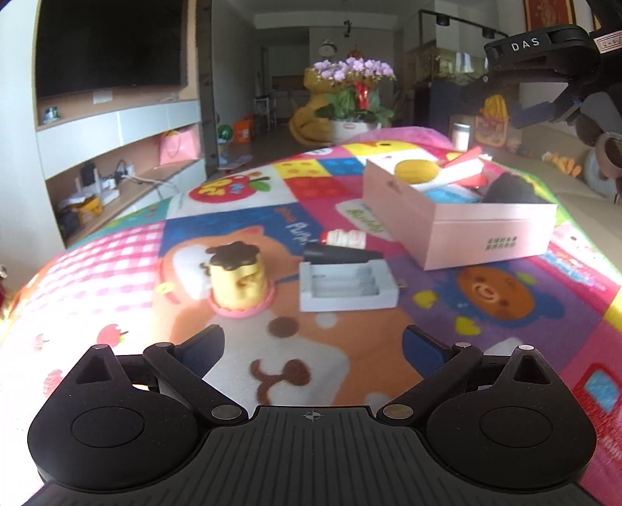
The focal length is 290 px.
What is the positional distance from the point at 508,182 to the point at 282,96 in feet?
19.07

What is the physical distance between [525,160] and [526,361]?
1.95m

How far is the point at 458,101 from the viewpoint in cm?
194.6

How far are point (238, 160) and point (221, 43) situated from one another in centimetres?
187.9

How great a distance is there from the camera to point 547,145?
1498mm

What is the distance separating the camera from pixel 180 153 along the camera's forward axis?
6.658 ft

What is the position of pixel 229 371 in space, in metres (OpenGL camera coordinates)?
(-0.053, -0.074, -0.173)

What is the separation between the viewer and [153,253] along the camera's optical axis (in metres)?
0.30

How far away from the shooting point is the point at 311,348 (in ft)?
0.63

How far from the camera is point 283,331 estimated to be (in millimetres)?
205

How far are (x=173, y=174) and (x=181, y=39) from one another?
121.6cm

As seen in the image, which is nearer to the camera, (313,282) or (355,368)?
(355,368)

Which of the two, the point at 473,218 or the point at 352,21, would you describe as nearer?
the point at 473,218

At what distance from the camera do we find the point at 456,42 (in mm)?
2666

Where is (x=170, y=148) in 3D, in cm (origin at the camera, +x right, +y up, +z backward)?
(-109.9, 84.8, -197.2)

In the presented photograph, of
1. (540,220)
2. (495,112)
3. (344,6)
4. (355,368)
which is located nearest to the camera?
(355,368)

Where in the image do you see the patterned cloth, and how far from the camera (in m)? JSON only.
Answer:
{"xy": [117, 265], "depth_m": 0.273}

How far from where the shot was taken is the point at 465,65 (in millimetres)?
2029
